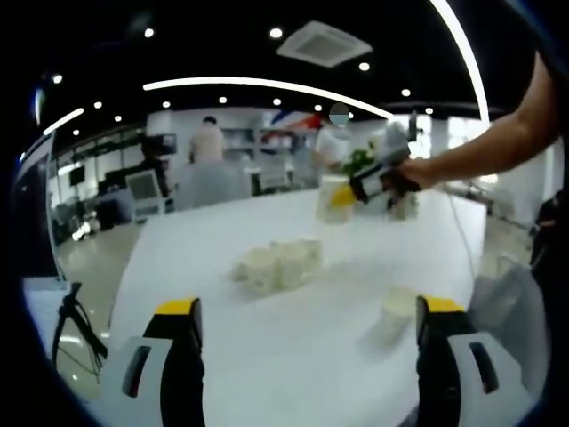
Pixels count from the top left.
- Give the 3D distance separating the surface at column 340, row 265 and the surface at column 304, row 352.
- 27.1 centimetres.
- Give the 3D distance separating the surface at column 403, row 321 and the surface at column 251, row 339.
- 24.0 centimetres.
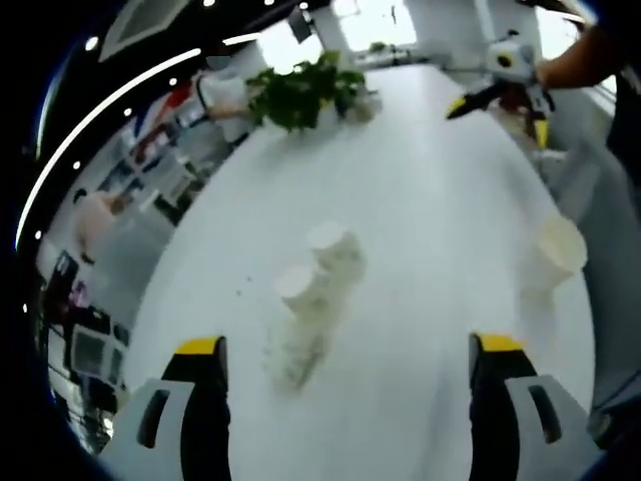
- Give the 3D distance separating the surface at column 275, row 398 and the surface at column 472, row 98.
- 52.9 centimetres.
- Give the 3D distance separating the surface at column 425, row 140 and the surface at column 183, row 120.
- 551.1 centimetres.
